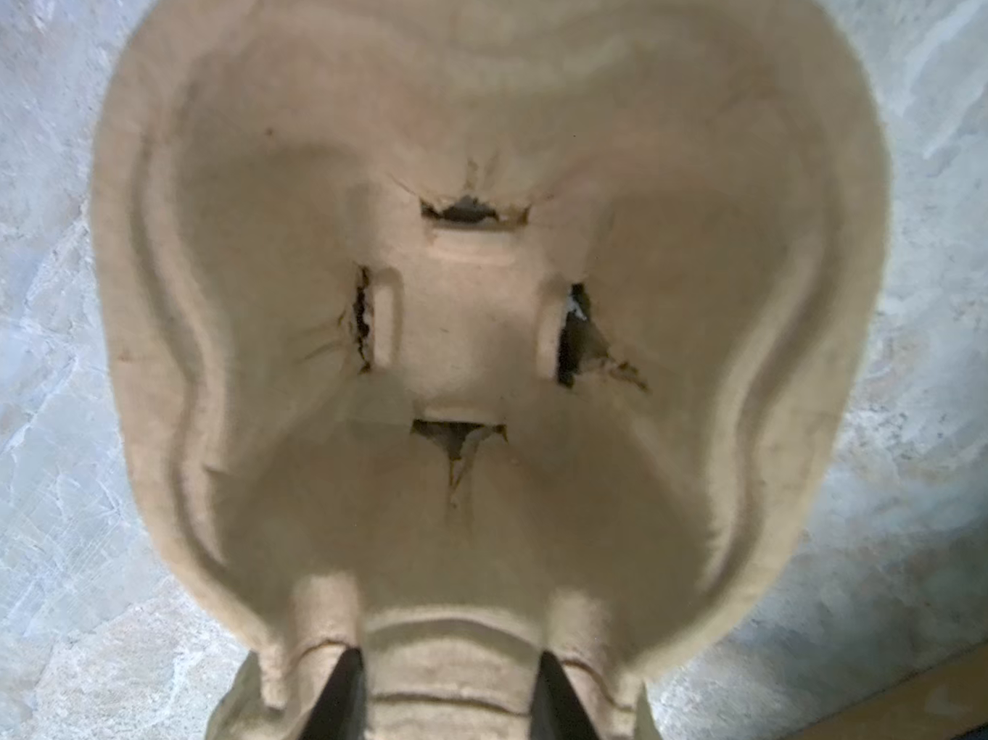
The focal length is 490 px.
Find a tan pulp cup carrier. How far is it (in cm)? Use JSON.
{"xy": [490, 198], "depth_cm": 9.4}
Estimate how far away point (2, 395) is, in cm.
15.9
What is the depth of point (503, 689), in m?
0.086
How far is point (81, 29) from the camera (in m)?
0.123
